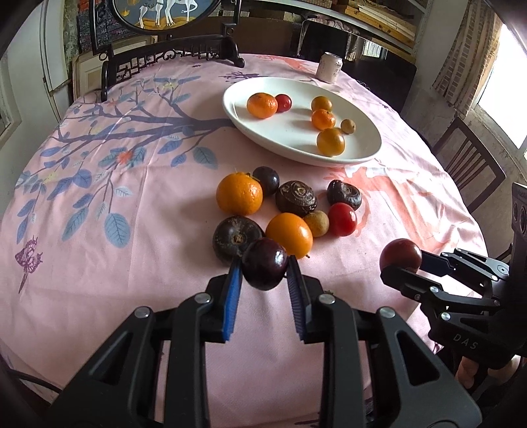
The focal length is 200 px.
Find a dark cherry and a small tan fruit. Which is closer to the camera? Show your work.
Dark cherry: pixel (265, 268), depth ≈ 10.5 cm
Small tan fruit: pixel (317, 224), depth ≈ 17.4 cm
Comparison: 10.5 < 17.4
Answer: dark cherry
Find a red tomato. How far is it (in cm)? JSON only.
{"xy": [342, 218], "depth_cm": 17.8}
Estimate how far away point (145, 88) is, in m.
0.330
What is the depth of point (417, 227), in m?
0.217
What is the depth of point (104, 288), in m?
0.122
